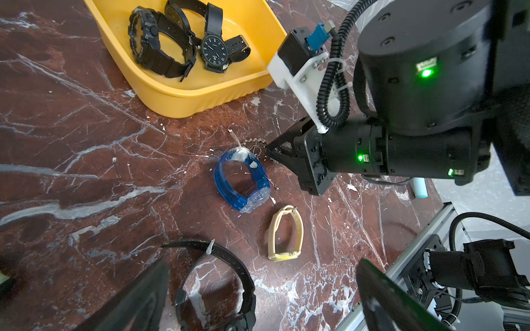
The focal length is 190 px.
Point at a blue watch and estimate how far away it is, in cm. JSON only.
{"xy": [245, 205], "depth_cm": 21.2}
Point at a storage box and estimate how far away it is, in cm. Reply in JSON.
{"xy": [174, 98], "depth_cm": 18.4}
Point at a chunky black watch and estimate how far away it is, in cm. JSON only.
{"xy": [150, 22], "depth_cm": 19.8}
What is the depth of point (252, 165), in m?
0.261
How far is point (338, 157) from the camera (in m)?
0.182
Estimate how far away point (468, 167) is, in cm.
12.4
